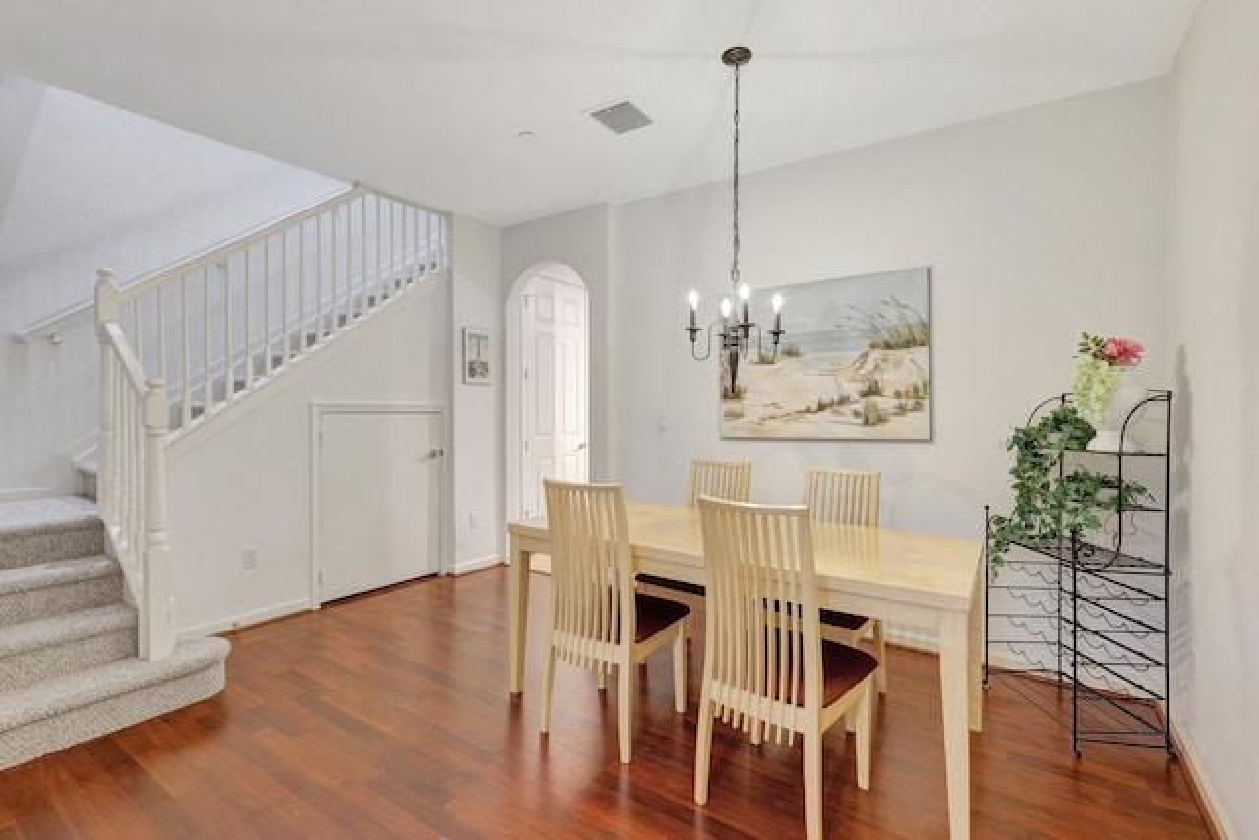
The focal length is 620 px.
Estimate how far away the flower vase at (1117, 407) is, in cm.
237.1
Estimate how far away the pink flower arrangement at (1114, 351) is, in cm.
229.7
